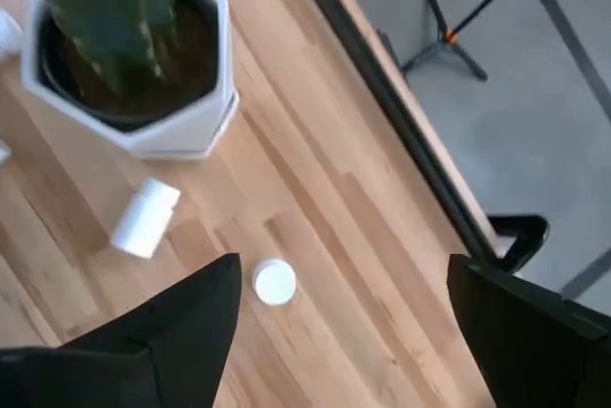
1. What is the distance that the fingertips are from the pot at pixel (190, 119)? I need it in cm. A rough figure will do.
The pot at pixel (190, 119) lies roughly 20 cm from the fingertips.
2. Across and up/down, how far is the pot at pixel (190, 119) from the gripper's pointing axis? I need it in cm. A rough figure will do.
To center the pot at pixel (190, 119) on the tool axis, the gripper moves 10 cm to the left and 2 cm up.
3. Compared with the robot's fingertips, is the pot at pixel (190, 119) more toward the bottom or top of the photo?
The pot at pixel (190, 119) is closer to the top edge than the robot's fingertips.
